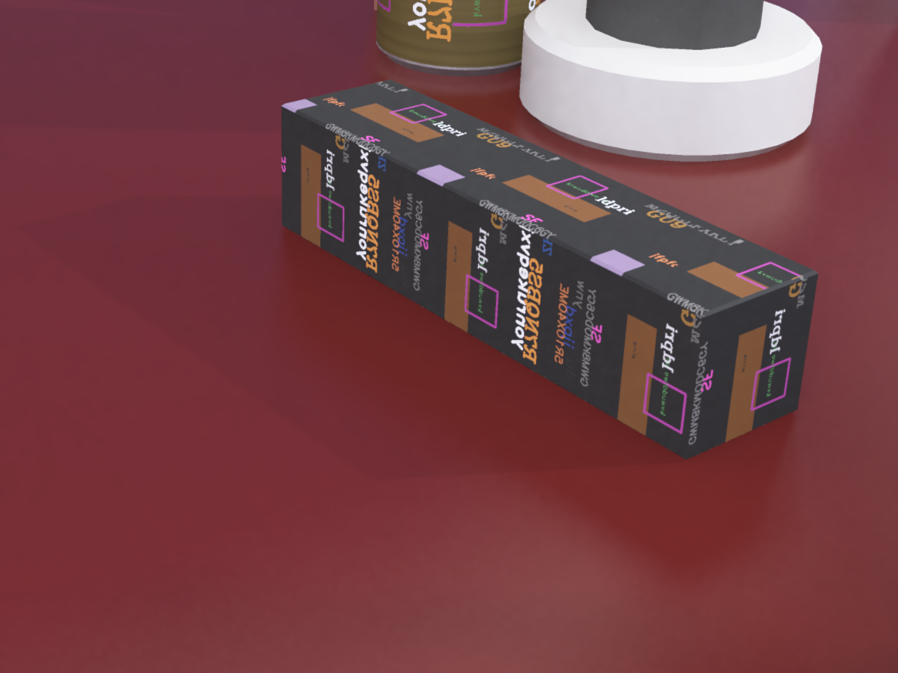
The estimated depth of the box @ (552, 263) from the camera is 45.5cm.
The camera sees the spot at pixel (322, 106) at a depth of 53.3cm.
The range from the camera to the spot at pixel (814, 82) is 63.6cm.
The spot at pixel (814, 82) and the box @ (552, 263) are 22.3cm apart.
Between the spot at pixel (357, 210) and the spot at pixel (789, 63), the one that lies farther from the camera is the spot at pixel (789, 63).
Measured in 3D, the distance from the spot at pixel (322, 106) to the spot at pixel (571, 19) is 14.9cm.
